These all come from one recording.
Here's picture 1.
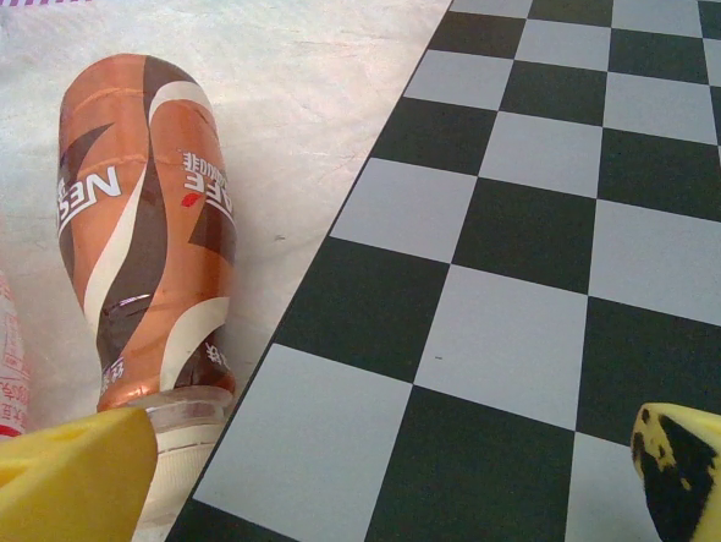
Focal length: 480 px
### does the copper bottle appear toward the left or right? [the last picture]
left

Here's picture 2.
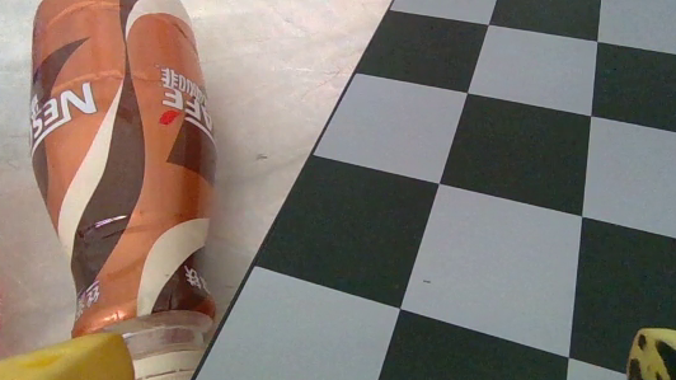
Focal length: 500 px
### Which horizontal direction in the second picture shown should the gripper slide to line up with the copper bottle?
left

